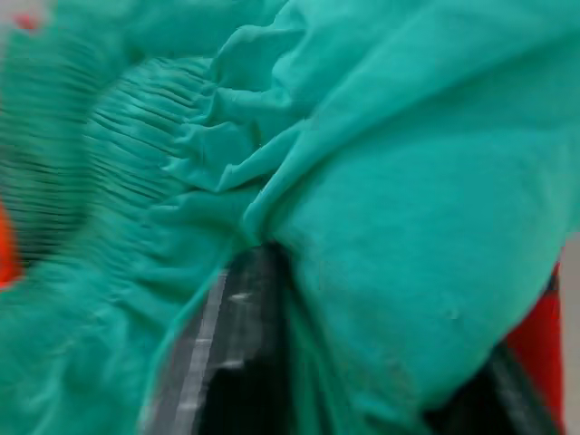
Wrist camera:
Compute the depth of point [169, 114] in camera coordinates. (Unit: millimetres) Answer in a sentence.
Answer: I'd estimate 113 millimeters.
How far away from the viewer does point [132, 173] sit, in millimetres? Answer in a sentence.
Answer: It's about 114 millimeters away.
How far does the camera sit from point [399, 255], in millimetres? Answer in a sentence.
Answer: Its depth is about 60 millimeters.
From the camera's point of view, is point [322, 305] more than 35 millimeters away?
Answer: yep
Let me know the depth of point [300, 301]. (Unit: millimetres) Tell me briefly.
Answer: Roughly 75 millimeters from the viewpoint.
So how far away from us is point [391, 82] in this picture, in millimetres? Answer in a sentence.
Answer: That's 67 millimeters.
